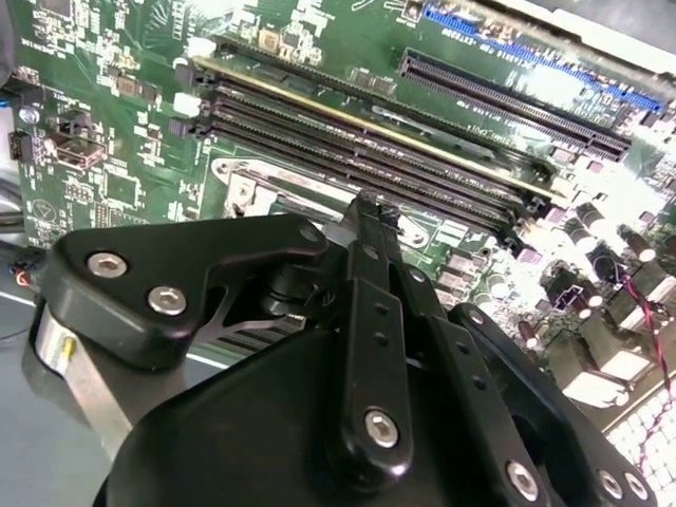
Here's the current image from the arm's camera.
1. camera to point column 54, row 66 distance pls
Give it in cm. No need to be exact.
17 cm
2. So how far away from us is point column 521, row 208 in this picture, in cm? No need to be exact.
17 cm
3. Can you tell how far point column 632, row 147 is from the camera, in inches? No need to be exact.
6 in
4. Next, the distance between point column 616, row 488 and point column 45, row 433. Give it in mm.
219 mm
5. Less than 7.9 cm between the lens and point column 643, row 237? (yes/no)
no
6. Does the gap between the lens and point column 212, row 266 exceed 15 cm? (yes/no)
no
